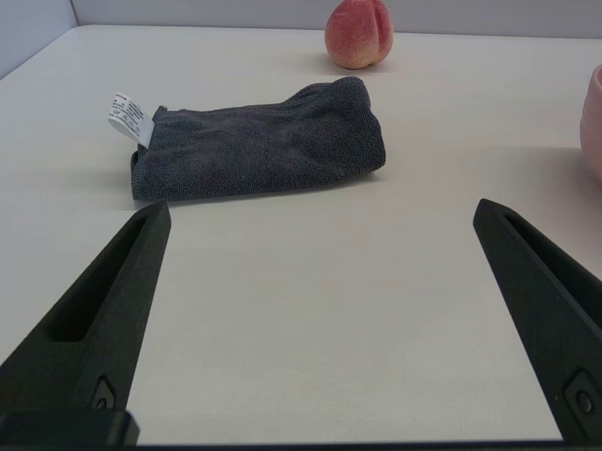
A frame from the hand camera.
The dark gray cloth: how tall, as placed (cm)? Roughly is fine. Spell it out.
Five centimetres
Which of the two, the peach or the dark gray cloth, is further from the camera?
The peach
